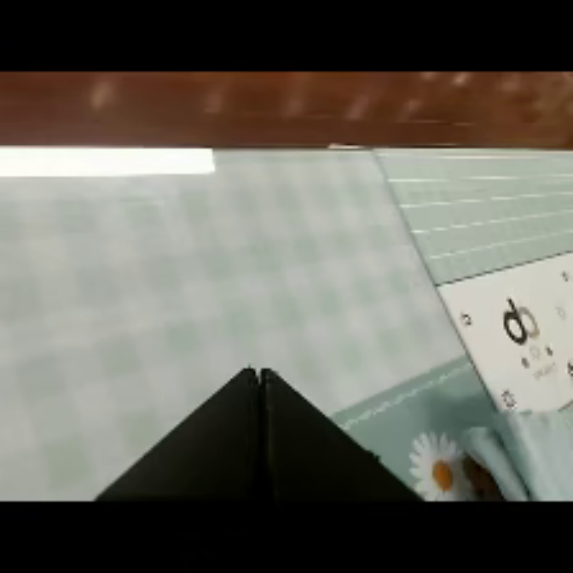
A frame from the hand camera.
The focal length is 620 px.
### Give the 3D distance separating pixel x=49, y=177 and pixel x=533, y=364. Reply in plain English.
Straight line: 30.6 inches.

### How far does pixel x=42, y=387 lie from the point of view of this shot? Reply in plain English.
Depth: 20.8 inches.

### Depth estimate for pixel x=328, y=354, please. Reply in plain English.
Approximately 29.0 inches.

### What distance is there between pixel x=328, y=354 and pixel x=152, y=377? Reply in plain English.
About 9.2 inches.

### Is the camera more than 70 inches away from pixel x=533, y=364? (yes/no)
no

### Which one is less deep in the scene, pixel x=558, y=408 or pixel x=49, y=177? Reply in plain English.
pixel x=49, y=177

